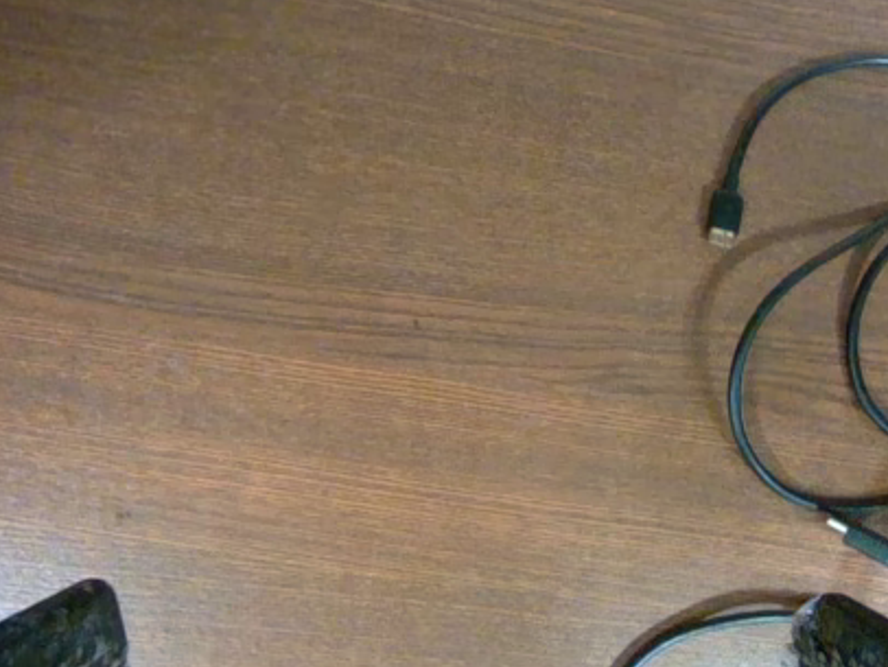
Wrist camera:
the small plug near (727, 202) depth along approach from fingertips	11.1in
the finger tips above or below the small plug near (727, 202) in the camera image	Below
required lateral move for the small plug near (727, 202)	Right
